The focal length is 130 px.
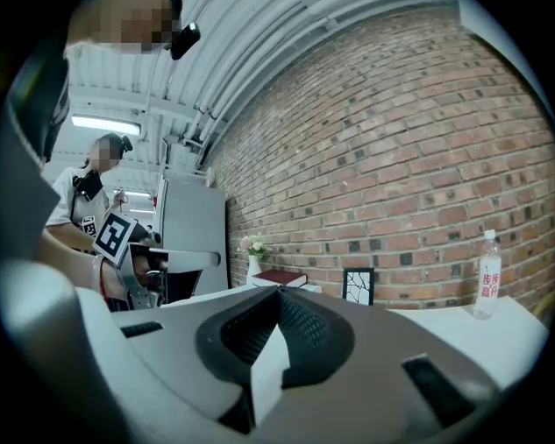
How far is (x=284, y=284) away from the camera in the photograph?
0.49m

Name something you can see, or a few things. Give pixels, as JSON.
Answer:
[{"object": "person", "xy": [85, 186]}]

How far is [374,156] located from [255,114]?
1.16m

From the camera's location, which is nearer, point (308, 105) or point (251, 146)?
point (308, 105)

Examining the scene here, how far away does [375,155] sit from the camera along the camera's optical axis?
40.0 centimetres

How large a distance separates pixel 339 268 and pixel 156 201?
1.40m

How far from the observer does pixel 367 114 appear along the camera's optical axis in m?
0.40

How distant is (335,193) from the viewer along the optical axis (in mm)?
522

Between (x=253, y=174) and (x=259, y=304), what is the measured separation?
99.2cm

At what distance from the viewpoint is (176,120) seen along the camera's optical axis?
1493mm

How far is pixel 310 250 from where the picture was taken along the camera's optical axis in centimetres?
59.7

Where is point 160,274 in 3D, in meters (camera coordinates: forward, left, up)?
(0.139, 0.160, -0.073)

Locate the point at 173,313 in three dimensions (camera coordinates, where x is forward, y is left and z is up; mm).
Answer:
(47, 51, -46)

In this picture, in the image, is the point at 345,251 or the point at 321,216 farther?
the point at 321,216

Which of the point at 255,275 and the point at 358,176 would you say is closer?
the point at 358,176

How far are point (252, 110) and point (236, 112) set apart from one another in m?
0.51

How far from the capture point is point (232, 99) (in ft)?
3.46

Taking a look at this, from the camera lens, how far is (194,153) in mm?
1973
